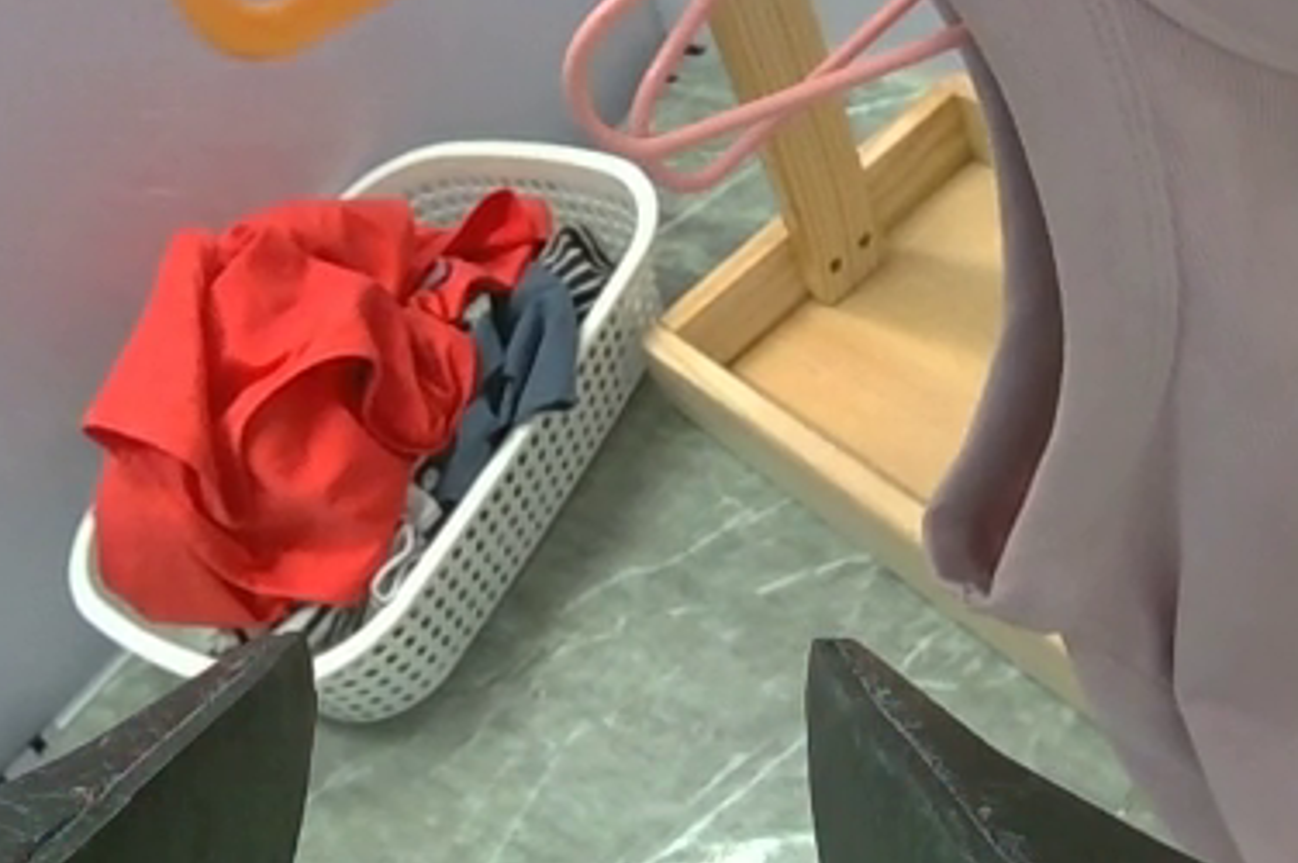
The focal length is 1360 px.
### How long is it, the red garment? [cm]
23.3 centimetres.

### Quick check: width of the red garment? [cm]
14.6 centimetres.

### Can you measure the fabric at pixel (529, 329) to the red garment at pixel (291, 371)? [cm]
12.7 centimetres.

